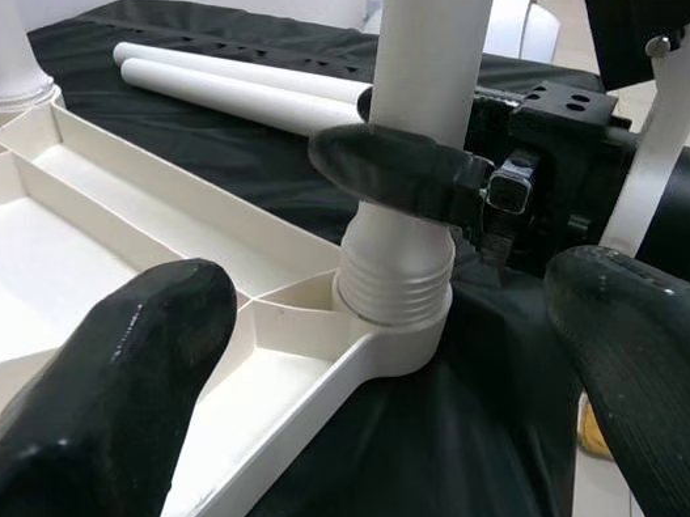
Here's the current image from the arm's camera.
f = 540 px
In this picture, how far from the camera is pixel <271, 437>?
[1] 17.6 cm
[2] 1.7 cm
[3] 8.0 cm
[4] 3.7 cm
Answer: [1]
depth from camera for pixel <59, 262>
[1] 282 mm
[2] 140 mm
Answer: [1]
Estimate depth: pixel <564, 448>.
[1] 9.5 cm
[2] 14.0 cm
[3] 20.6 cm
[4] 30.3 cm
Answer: [3]
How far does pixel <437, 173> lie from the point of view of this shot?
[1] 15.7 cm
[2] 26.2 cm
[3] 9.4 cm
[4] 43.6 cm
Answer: [1]
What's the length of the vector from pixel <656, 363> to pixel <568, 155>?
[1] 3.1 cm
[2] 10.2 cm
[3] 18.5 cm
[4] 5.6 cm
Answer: [2]
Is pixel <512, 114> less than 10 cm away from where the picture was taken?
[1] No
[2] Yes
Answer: [1]
